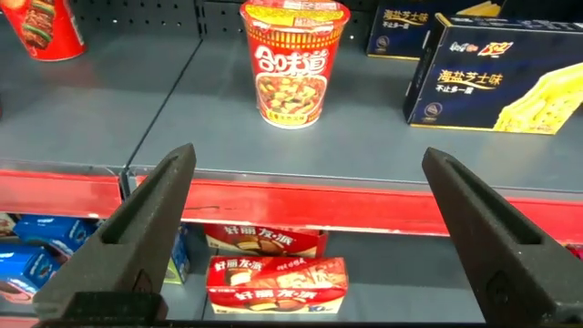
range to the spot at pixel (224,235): 652 mm
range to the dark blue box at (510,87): 298 mm
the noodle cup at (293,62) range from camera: 259 mm
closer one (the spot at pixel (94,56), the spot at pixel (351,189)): The spot at pixel (351,189)
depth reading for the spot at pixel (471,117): 323 mm
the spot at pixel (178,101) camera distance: 346 mm
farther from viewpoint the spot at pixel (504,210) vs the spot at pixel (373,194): The spot at pixel (373,194)
